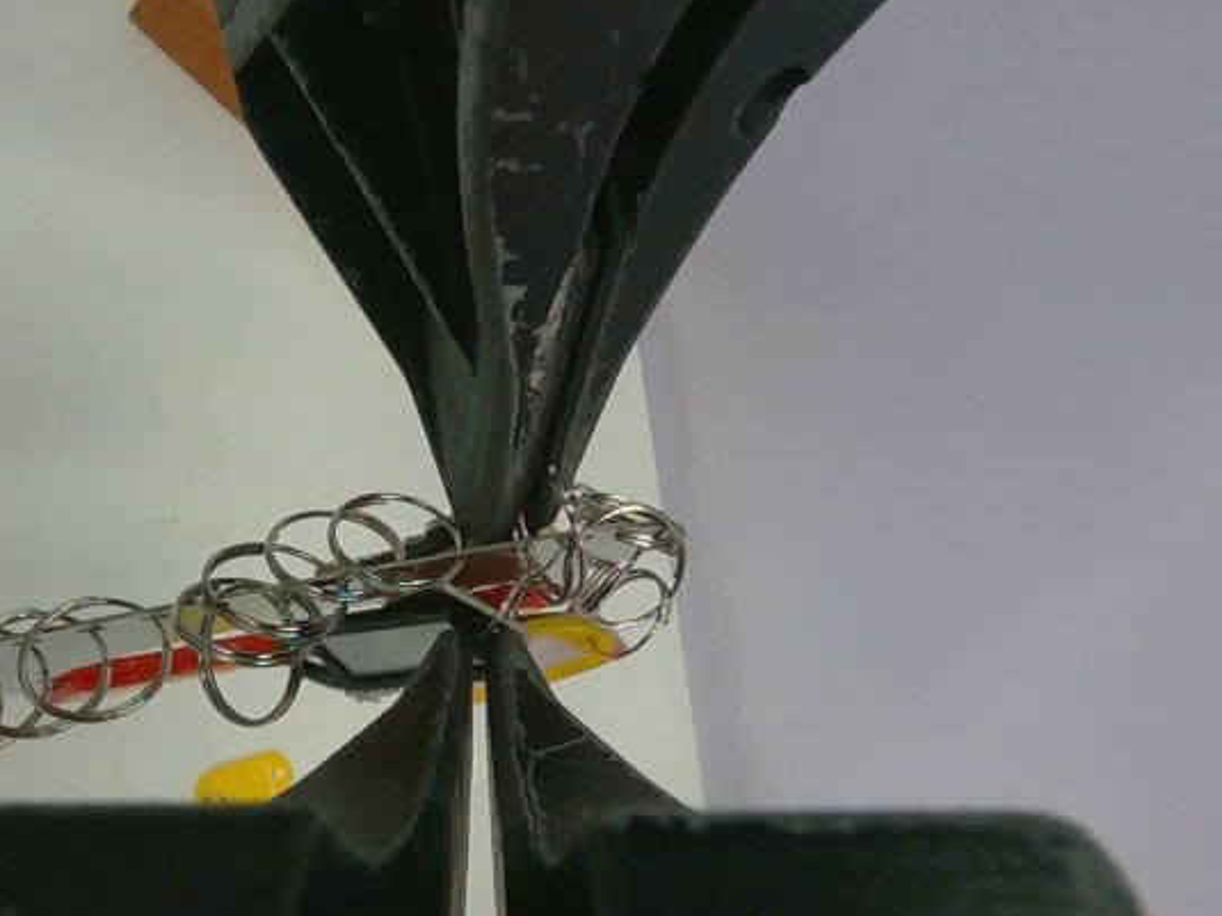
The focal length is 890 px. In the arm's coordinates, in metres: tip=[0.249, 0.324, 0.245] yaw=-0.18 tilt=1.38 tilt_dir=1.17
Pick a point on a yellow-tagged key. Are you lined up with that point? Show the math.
Yellow-tagged key: pixel (254, 780)
Going straight down, the gripper lands at: (375, 669)
Error right in the image ≈ 0.118 m (measured parallel to the ground, though from here the point appears left of the landing spot)
Error up in the image ≈ 0.008 m (measured parallel to the ground, though from here the point appears below the landing spot)
Image right, in the arm's axes = (cos(yaw), sin(yaw)) = (cos(-0.18), sin(-0.18)) = (0.984, -0.179)
Image up, in the arm's axes = (-sin(yaw), cos(yaw)) = (0.179, 0.984)
Move = error right * image right + error up * image up = 0.118 * (0.984, -0.179) + 0.008 * (0.179, 0.984) = (0.118, -0.013) m
Target = tip + move = (0.249, 0.324) + (0.118, -0.013) = (0.367, 0.311) m
Length of the move = sqrt(0.118^2 + (-0.013)^2) = 0.119 m
Lined up (within 0.02 m)? 0.119 >= 0.02, so no
